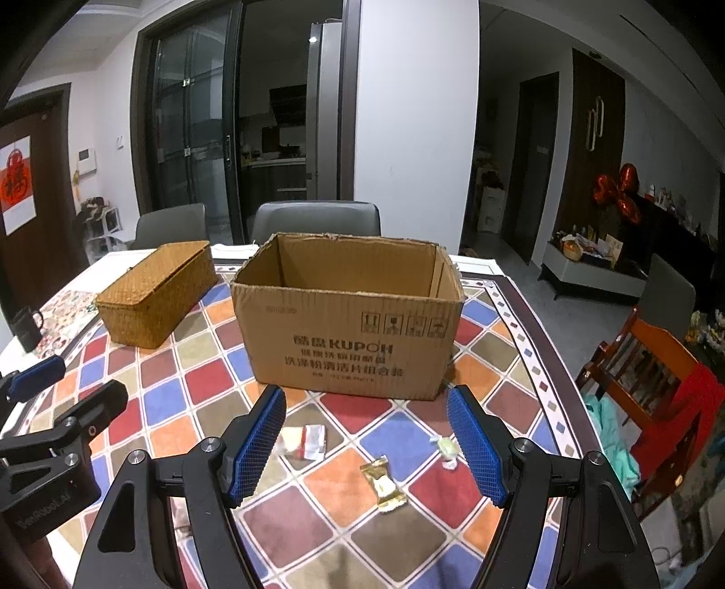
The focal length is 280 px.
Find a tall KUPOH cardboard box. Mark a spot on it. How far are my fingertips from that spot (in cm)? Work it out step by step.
Where the fingertips would meet: at (368, 388), depth ≈ 12.9 cm
Tall KUPOH cardboard box: at (335, 313), depth ≈ 25.8 cm
Ahead = object depth − fingertip depth = 25.8 − 12.9 = 12.9 cm
Right of the fingertips ≈ -2.9 cm
Down from the fingertips ≈ -3.5 cm
Straight-line distance = √(ahead² + right² + down²) = √(12.9² + (-2.9)² + (-3.5)²) = 13.7 cm
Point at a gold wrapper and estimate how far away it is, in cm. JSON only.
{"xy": [391, 498], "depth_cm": 22.2}
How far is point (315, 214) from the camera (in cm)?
74.1
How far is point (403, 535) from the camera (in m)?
0.195
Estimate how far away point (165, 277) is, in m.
0.392
